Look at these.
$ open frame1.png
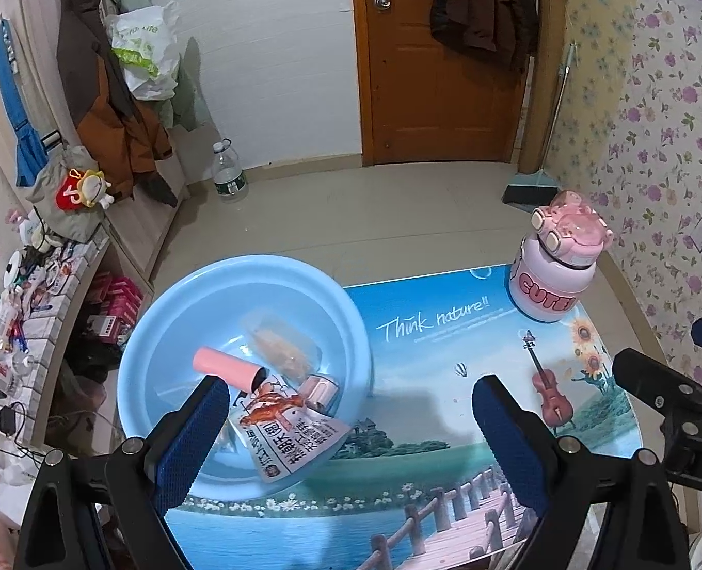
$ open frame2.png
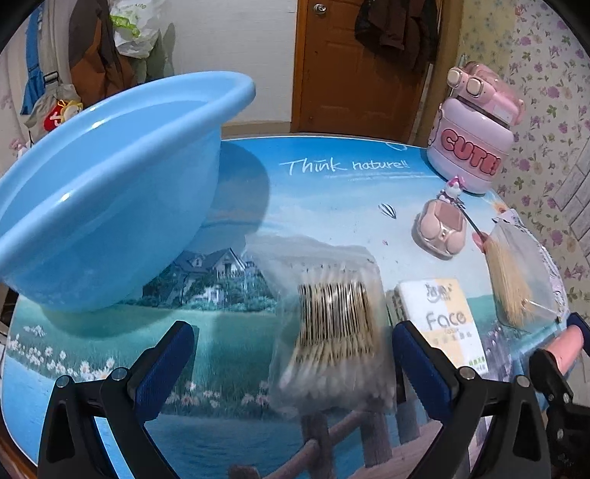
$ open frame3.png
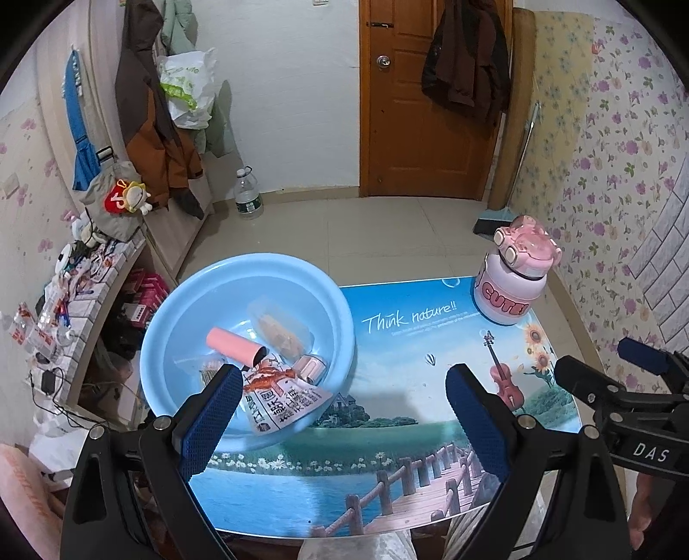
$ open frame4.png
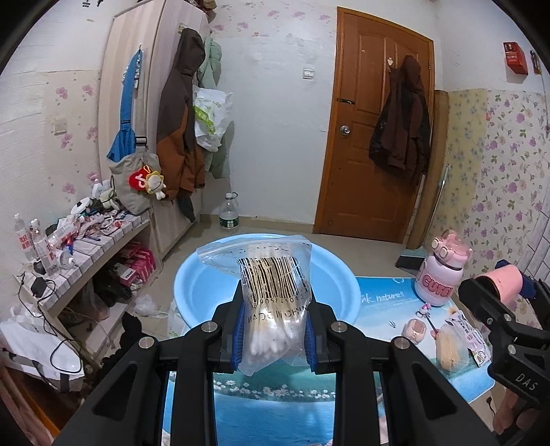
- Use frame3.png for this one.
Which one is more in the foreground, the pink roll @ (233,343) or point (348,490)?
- point (348,490)
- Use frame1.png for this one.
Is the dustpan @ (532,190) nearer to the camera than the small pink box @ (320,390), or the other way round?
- the small pink box
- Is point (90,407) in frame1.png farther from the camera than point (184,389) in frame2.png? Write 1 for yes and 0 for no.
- 1
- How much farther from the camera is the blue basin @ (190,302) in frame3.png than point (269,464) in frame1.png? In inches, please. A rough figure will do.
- 5 inches
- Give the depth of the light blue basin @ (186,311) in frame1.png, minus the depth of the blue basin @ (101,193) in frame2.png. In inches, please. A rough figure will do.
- 11 inches
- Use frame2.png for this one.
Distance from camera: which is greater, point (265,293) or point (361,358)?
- point (265,293)
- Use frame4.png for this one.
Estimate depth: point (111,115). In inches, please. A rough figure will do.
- approximately 29 inches
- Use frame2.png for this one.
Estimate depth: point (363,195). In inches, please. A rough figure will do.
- approximately 8 inches
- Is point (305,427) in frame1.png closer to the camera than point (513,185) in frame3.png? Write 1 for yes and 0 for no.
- 1
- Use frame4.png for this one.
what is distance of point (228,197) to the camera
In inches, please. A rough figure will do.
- approximately 62 inches
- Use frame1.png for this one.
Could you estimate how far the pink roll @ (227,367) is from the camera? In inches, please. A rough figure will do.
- approximately 13 inches
